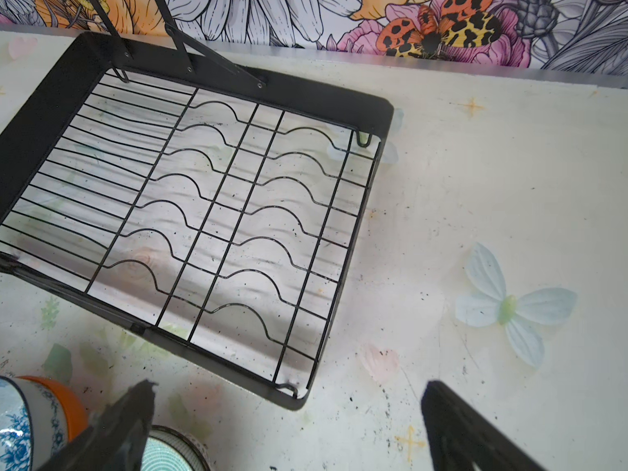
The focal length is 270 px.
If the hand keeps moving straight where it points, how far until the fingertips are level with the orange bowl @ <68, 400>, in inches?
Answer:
The fingertips would come level with the orange bowl @ <68, 400> after a forward move of 3.7in.
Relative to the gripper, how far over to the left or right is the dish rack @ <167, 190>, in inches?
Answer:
To be in line with the dish rack @ <167, 190>, the fingertips should slide 5.7in to the left.
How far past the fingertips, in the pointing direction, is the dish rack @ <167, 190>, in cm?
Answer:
The fingertips would come level with the dish rack @ <167, 190> after a forward move of 26.2cm.
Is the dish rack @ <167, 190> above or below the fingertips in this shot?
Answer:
In the shot, the dish rack @ <167, 190> is above the fingertips.
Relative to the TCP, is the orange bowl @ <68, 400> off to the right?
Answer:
no
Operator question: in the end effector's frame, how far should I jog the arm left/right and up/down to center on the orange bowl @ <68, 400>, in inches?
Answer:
The alignment correction needed for the orange bowl @ <68, 400> in the gripper frame is 7.4in to the left and 5.2in down.
